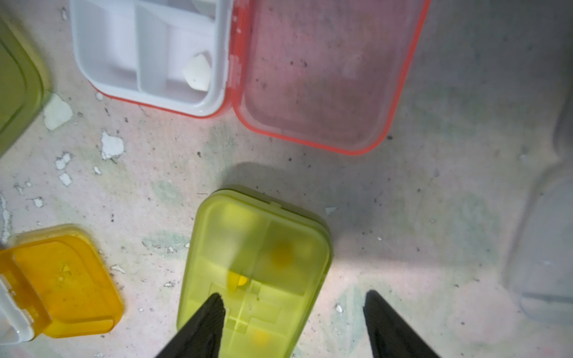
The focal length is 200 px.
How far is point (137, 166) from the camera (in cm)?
11.6
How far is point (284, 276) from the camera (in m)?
0.100
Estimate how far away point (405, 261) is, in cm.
11.3
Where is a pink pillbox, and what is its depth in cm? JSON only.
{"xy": [148, 52], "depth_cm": 8.4}
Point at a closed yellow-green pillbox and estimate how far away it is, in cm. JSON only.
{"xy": [257, 263], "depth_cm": 9.9}
